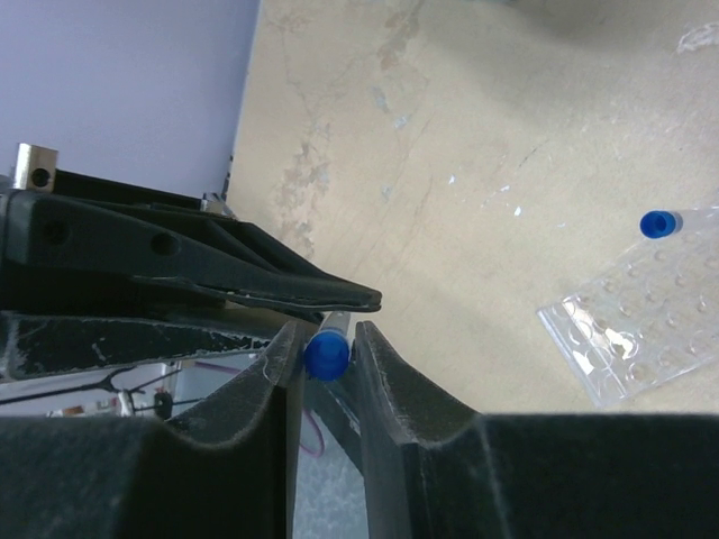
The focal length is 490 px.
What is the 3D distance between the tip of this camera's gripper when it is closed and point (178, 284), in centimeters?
5.9

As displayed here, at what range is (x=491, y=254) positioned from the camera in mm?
412

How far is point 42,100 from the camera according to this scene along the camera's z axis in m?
0.621

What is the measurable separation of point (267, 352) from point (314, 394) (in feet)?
1.739

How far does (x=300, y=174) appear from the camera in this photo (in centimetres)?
61.9

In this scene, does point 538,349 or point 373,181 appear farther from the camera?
point 373,181

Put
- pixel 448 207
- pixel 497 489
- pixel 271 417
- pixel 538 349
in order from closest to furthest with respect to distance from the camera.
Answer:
pixel 497 489, pixel 271 417, pixel 538 349, pixel 448 207

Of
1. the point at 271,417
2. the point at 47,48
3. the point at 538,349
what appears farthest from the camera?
the point at 47,48

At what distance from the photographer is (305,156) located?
0.609 meters

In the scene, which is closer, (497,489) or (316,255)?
(497,489)

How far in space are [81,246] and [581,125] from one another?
326 millimetres

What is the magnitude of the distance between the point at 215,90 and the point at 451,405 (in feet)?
2.515

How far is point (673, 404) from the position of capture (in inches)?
12.49

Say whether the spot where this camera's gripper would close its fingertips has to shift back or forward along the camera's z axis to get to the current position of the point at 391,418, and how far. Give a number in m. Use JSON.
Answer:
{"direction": "back", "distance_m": 0.074}

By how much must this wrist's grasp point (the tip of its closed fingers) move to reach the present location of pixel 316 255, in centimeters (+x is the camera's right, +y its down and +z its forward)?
(-4.5, -3.5, 45.8)

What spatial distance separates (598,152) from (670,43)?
72 millimetres

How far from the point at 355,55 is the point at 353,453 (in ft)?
1.458

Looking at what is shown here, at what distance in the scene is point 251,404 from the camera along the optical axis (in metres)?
0.081

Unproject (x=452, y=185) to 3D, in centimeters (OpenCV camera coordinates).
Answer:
(8.1, -7.4, 43.8)

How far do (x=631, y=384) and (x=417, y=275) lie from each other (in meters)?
0.206

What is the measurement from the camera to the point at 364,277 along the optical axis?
1.775 ft

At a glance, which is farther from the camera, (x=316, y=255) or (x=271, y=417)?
(x=316, y=255)

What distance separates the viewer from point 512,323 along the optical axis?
403 mm

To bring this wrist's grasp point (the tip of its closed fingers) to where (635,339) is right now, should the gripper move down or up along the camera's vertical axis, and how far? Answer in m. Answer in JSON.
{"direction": "down", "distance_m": 0.029}

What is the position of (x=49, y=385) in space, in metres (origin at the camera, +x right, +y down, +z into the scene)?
(-0.458, 0.172, 0.691)

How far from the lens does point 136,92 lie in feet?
2.243

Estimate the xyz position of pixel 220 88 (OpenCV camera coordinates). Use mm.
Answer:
(-216, -281, 749)
